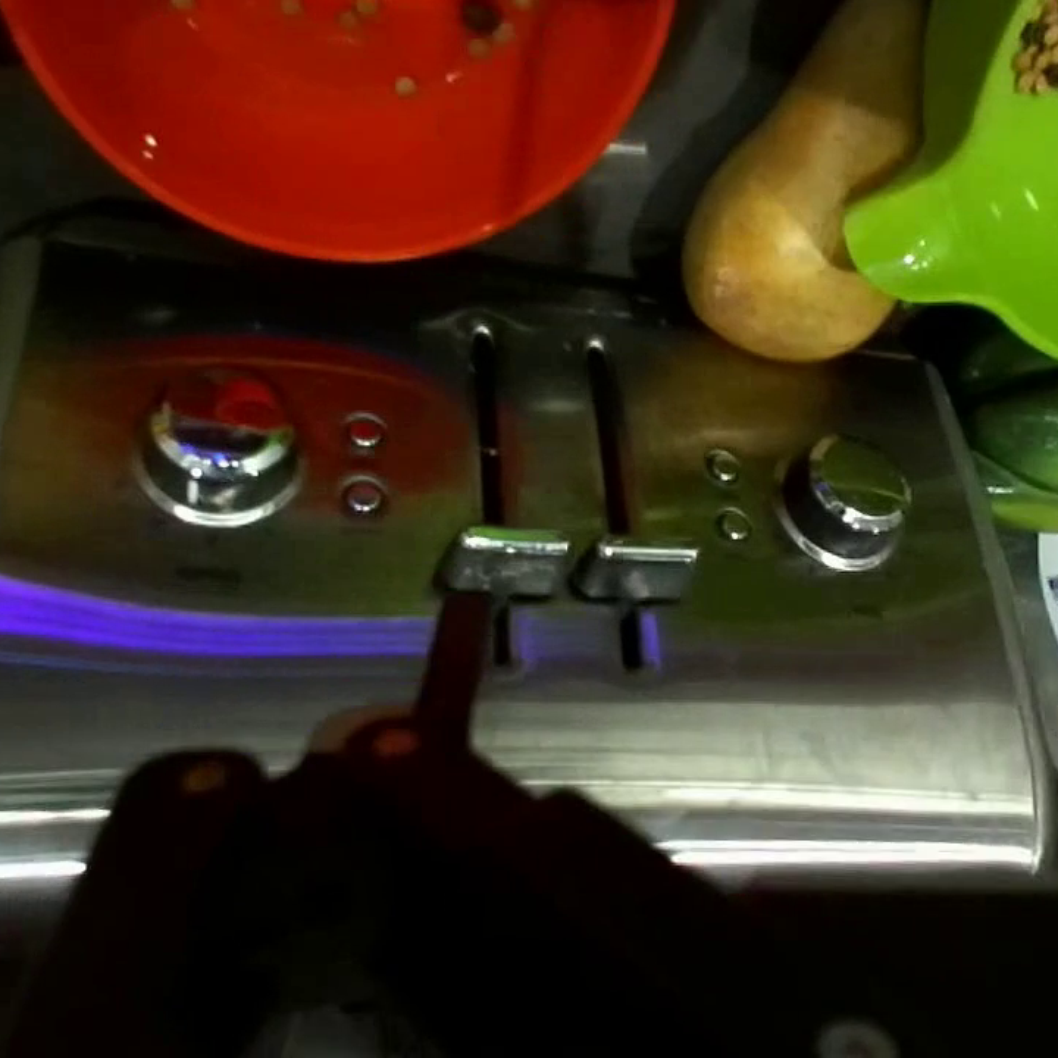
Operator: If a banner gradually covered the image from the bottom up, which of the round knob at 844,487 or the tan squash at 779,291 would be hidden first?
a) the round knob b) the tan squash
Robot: a
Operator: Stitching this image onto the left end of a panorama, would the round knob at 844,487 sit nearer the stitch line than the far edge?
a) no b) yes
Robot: b
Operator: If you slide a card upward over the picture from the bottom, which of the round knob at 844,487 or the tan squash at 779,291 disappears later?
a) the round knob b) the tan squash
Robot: b
